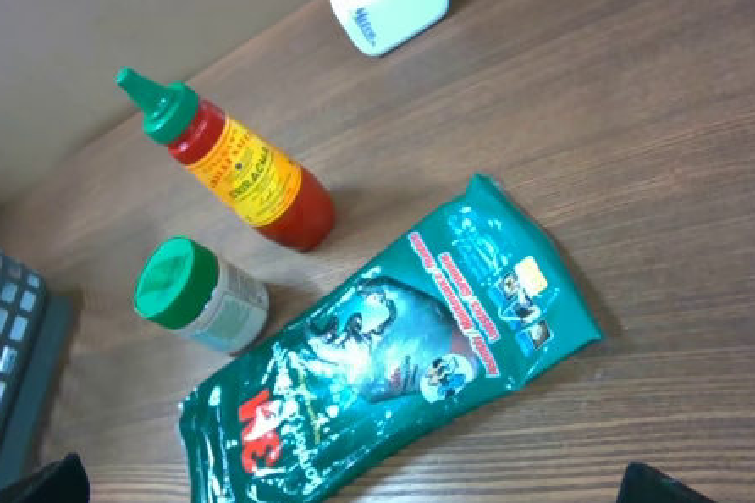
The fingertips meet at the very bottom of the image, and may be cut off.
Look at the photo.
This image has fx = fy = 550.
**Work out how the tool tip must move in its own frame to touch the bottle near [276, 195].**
5.5 centimeters to the left, 3.1 centimeters down and 31.1 centimeters forward

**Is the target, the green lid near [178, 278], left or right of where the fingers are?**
Left

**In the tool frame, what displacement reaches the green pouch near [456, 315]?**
6.0 centimeters to the right, 7.7 centimeters down and 21.4 centimeters forward

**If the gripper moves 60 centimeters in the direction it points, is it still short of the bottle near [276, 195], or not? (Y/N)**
N

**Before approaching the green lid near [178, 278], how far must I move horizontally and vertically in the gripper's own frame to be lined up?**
12.2 centimeters to the left and 8.1 centimeters down

